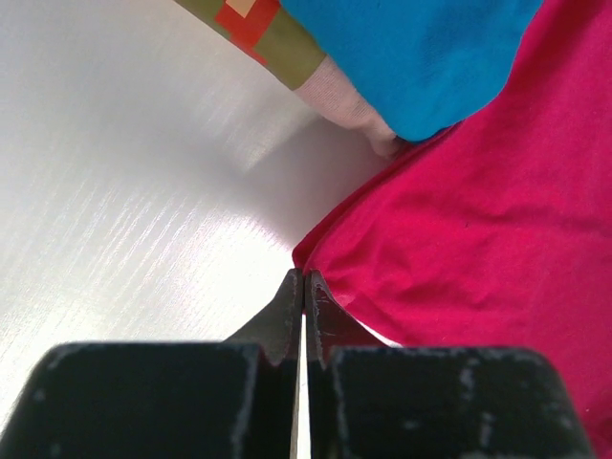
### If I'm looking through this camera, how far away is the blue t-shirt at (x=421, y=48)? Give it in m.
about 0.113 m

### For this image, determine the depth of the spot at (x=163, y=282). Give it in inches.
about 6.6 in

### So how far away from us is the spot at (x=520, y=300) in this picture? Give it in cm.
about 23.3 cm

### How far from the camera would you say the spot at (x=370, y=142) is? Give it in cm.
about 17.1 cm

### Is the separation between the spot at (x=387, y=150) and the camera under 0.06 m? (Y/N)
N

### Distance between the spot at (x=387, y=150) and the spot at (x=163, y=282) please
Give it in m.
about 0.116 m

